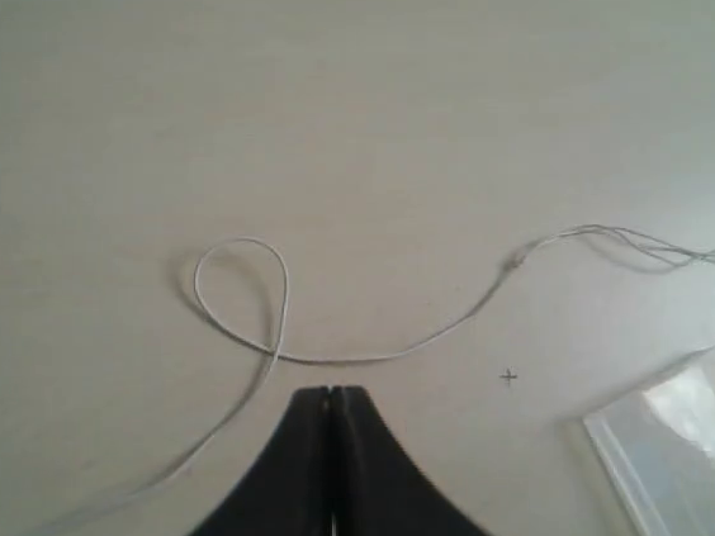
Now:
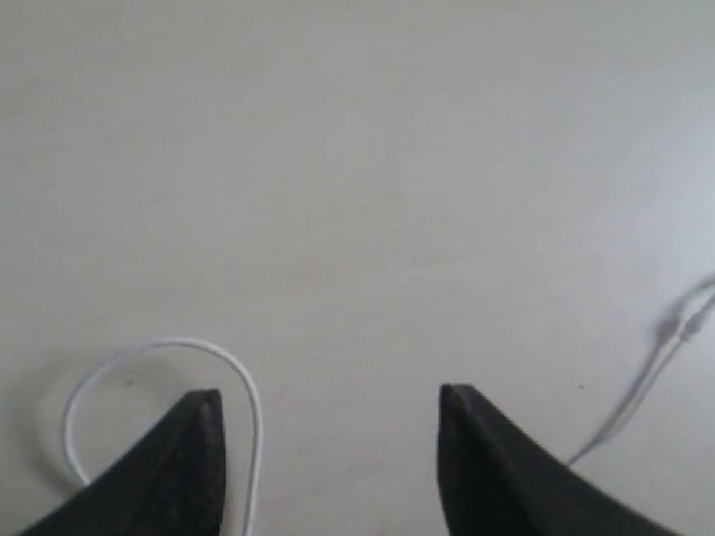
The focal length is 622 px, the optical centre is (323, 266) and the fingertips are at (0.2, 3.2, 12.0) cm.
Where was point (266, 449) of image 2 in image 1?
[291, 296]
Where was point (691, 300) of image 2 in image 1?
[521, 251]
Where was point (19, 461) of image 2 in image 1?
[172, 294]
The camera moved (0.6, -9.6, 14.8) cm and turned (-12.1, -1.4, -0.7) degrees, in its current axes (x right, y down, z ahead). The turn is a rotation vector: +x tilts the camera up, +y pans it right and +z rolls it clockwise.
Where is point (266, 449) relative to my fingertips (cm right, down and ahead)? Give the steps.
In image 1: (291, 296)
Lens distortion: small
Without the rotation = (291, 296) rotated by (12.1, 1.4, 0.7) degrees = (306, 163)
Parallax in y = 163 − 449 = -286 px
Pixels from centre = 163 − 266 = -103 px
Depth = (focal length × move down − pixels from centre × move ahead) ÷ parallax = (622 × (-9.6) − (-103) × 14.8) ÷ (-286) = (-5971.2 − (-1524.4)) ÷ (-286) = -4446.8 ÷ (-286) = 15.5 cm
Right of the camera = (x − centre x) × depth ÷ focal length = (266 − 323) × 15.5 ÷ 622 = -1.4 cm
Down from the camera = (y − centre y) × depth ÷ focal length = (449 − 266) × 15.5 ÷ 622 = 4.6 cm
From the fingertips = (right, down, depth) − fingertips = (-1.4, 4.6, 15.5) − (0.2, 3.2, 12.0) = (-1.6, 1.4, 3.5) cm
Would closing now pinch that exact spot? no
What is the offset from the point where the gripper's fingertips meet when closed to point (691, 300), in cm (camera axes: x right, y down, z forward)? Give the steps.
In image 1: (521, 251)
Lens distortion: small
Without the rotation = (521, 251) rotated by (12.1, 1.4, 0.7) degrees = (545, 119)
Parallax in y = 119 − 300 = -181 px
Pixels from centre = 119 − 266 = -147 px
Depth = (focal length × move down − pixels from centre × move ahead) ÷ parallax = (622 × (-9.6) − (-147) × 14.8) ÷ (-181) = (-5971.2 − (-2175.6)) ÷ (-181) = -3795.6 ÷ (-181) = 21.0 cm
Right of the camera ≈ 12.3 cm
Down from the camera ≈ 1.1 cm
From the fingertips = (right, down, depth) − fingertips = (12.3, 1.1, 21.0) − (0.2, 3.2, 12.0) = (12.1, -2.1, 9.0) cm
Would closing now pinch that exact spot? no
